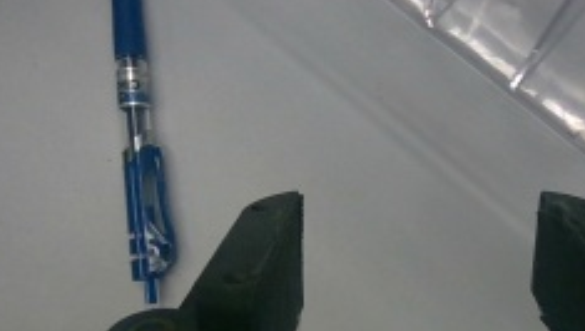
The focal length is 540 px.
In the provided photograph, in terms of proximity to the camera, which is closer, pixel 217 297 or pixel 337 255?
pixel 217 297

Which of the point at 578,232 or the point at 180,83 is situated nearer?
the point at 578,232

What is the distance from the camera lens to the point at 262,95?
0.219 meters

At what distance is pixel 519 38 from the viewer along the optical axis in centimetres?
20.1

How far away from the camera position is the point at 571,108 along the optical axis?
7.56 inches

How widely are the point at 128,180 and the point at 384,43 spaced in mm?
111

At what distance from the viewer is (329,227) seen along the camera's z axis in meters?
0.203

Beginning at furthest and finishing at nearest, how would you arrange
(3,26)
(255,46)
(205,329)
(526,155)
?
(3,26)
(255,46)
(526,155)
(205,329)

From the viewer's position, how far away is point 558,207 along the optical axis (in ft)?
0.286

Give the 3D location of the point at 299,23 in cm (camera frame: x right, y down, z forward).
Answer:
(0.4, -5.6, 22.1)

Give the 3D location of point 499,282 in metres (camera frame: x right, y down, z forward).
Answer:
(0.075, 0.043, 0.187)

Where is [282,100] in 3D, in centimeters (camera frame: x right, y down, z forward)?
(-0.3, -2.5, 21.7)

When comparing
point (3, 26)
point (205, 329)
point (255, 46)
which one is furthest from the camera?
point (3, 26)

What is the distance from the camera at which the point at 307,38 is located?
0.219 meters

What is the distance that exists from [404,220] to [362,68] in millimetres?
62

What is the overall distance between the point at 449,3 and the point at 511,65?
0.114 ft

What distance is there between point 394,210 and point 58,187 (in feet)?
0.435

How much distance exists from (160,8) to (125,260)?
0.335ft

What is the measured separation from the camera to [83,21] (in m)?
0.240

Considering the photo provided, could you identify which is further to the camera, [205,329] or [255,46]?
[255,46]

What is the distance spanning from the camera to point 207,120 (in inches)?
8.72

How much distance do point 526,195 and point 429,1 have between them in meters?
0.085

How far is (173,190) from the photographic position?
0.219 metres
